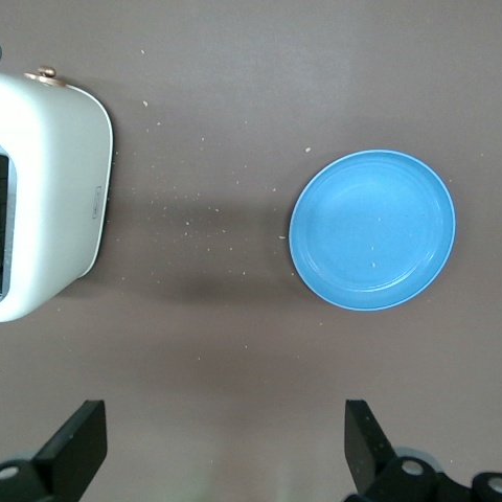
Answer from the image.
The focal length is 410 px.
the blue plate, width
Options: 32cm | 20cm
20cm

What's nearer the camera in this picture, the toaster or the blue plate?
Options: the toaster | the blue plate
the toaster

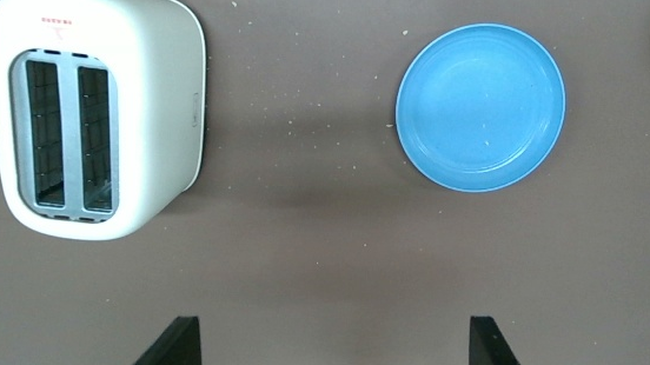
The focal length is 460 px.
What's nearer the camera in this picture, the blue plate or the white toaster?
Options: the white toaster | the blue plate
the white toaster

